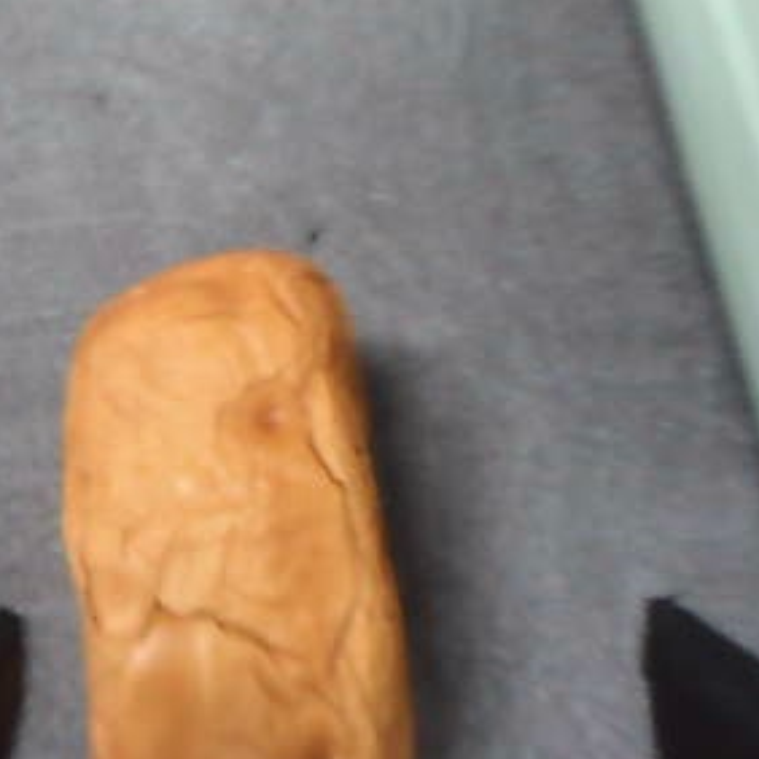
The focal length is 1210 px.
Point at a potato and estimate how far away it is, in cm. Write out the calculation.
Position in the image: (238, 561)
Edges: (77, 593), (390, 556)
Span in pixels = sqrt((390 - 77)^2 + (593 - 556)^2) = 315 px
True span: about 4.3 cm
Distance = focal length * true span / span in pixels = 1210 * 4.3 / 315 = 16.5 cm
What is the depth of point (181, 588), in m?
0.16
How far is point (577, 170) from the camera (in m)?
0.24
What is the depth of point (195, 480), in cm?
16.5
